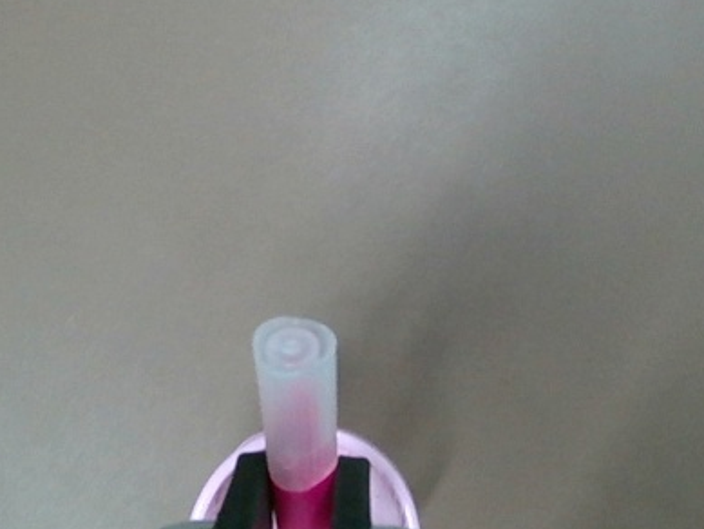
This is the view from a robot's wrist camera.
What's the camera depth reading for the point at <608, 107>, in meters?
0.426
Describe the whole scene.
Two dark gripper fingers at the bottom edge are on either side of a bright pink item with a cloudy, translucent cap. Behind it is a round, pale pink object with a visible rim. The rest of the view is a plain grey-beige surface with soft shadows and a lighter patch near the top.
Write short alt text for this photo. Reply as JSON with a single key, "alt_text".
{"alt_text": "A pink item with a translucent cap between two dark gripper fingers, above a round pale pink object on a plain grey surface."}
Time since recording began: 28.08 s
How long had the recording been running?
28.08 s
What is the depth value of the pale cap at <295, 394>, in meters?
0.127
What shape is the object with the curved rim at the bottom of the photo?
It looks round, with part of it cut off by the bottom of the photo.
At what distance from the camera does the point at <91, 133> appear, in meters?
0.383
